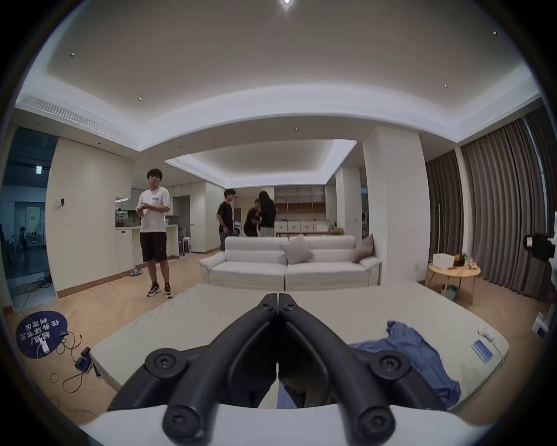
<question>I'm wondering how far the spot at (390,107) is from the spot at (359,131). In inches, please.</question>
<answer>about 26 in</answer>
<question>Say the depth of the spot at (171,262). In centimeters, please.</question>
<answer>about 375 cm</answer>
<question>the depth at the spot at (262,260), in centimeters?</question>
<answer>about 271 cm</answer>
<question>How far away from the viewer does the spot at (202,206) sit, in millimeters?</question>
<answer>about 4961 mm</answer>
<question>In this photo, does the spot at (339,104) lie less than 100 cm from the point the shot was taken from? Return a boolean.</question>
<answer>false</answer>
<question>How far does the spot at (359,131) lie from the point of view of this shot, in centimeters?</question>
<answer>about 205 cm</answer>
